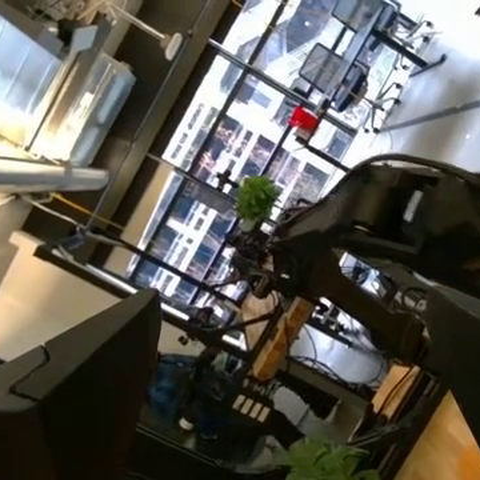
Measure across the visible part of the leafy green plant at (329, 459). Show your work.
Physical size ≈ 12.5 cm
Endpoints: (282, 459), (360, 459)
Size in the image = 360 − 282 = 78 px
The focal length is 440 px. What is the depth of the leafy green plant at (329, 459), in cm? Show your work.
Distance from the camera = focal length × physical size ÷ size in the image = 440 × 12.5 ÷ 78 = 70.5 cm
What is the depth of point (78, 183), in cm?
354.5
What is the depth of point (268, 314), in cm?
194.8
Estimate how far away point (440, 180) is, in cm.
33.2
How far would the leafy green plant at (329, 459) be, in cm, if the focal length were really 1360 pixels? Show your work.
Distance from the camera = focal length × physical size ÷ size in the image = 1360 × 12.5 ÷ 78 = 217.9 cm
